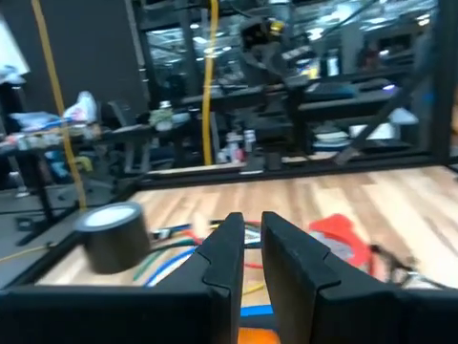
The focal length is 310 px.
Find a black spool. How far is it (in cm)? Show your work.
Position in the image: (110, 225)
Endpoints: (84, 248), (145, 228)
Size in pixels = sqrt((145 - 84)^2 + (248 - 228)^2) = 64 px
Actual size: about 9.2 cm
Depth = focal length * actual size / size in pixels = 310 * 9.2 / 64 = 44.6 cm
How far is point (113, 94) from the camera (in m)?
3.55
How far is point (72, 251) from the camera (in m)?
0.55
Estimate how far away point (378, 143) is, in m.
0.80
